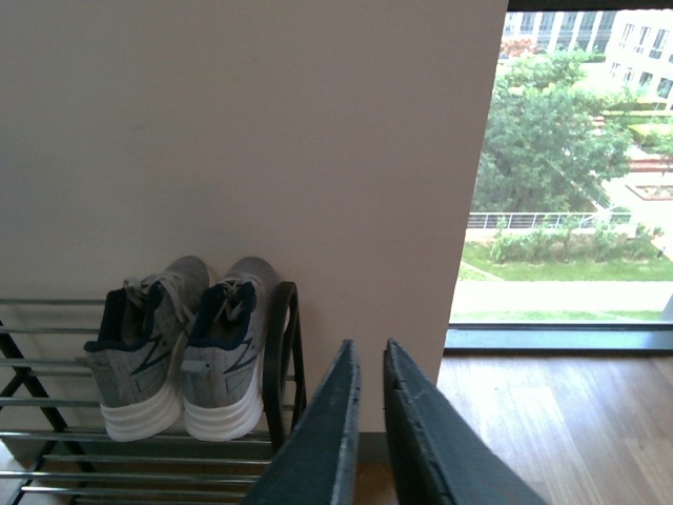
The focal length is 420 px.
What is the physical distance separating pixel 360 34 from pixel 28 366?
736mm

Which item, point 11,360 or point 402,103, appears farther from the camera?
point 11,360

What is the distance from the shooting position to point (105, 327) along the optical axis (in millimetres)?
416

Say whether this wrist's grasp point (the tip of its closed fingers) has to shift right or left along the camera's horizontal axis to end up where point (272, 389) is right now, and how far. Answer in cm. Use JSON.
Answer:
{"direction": "left", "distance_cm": 7.4}

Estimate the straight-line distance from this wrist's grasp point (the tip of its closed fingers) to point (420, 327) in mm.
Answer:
576

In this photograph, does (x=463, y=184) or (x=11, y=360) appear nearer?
(x=463, y=184)

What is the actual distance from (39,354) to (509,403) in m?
1.50

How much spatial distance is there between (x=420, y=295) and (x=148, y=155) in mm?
414

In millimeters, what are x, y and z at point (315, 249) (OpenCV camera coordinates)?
(-29, -11, 582)

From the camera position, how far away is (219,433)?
397 mm

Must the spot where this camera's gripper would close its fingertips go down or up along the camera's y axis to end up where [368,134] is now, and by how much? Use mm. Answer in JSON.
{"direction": "up", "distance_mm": 170}

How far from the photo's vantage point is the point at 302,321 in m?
0.65

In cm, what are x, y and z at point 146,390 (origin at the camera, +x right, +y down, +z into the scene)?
(-18.2, 12.7, 39.7)

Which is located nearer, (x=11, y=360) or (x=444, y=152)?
(x=444, y=152)

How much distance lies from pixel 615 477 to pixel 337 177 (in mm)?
1460

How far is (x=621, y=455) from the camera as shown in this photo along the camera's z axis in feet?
4.59

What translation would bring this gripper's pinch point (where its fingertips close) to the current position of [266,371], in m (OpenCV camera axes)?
(-0.080, 0.095, 0.331)

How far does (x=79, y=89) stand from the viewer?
47.8 centimetres

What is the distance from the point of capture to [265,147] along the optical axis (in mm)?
510

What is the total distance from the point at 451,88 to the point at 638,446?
1559mm

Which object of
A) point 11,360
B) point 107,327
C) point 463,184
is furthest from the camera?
point 11,360

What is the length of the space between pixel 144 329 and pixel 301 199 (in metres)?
0.24

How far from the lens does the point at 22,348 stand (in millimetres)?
709

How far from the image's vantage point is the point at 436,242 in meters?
0.57

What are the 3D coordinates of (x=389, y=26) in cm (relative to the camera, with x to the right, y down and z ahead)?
(5.5, -24.3, 43.8)

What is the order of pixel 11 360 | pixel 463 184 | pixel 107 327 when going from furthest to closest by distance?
pixel 11 360
pixel 463 184
pixel 107 327

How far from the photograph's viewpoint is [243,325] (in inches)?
16.65
